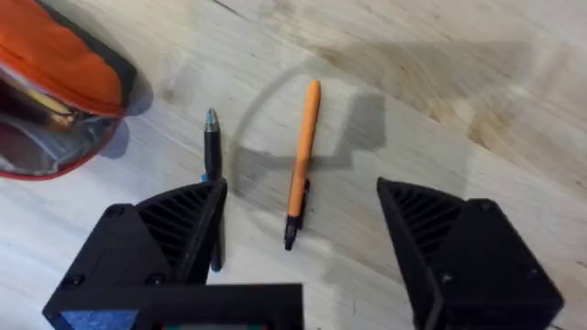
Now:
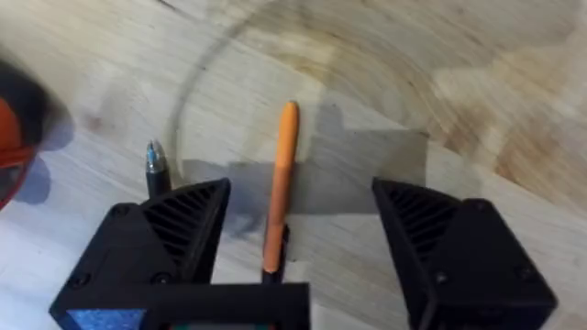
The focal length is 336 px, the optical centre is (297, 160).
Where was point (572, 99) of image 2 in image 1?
[523, 82]
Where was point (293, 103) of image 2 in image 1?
[317, 81]
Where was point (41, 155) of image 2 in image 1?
[126, 119]
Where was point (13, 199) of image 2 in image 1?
[98, 154]
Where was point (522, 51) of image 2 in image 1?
[483, 46]
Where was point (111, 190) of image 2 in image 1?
[174, 147]
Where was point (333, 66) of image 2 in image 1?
[346, 55]
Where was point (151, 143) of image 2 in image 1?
[210, 110]
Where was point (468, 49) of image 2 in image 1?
[444, 44]
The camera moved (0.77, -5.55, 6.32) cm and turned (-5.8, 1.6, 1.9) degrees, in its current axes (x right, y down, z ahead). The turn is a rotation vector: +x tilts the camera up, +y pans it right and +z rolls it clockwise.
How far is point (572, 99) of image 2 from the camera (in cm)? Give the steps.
Match in image 1: (523, 82)
Lens distortion: small
With the camera's turn undone = (523, 82) rotated by (5.8, -1.6, -1.9) degrees = (513, 39)
Parallax in y = 39 − 99 = -60 px
Pixels from centre = 39 − 160 = -121 px
Depth = (focal length × move down − pixels from centre × move ahead) / parallax = (336 × (-5.55) − (-121) × 6.32) / (-60) = (-1864.8 − (-764.72)) / (-60) = -1100.08 / (-60) = 18.3 cm
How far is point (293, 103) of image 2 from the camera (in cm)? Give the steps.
Match in image 1: (317, 81)
Lens distortion: small
With the camera's turn undone = (317, 81) rotated by (5.8, -1.6, -1.9) degrees = (305, 44)
Parallax in y = 44 − 103 = -59 px
Pixels from centre = 44 − 160 = -116 px
Depth = (focal length × move down − pixels from centre × move ahead) / parallax = (336 × (-5.55) − (-116) × 6.32) / (-59) = (-1864.8 − (-733.12)) / (-59) = -1131.68 / (-59) = 19.2 cm
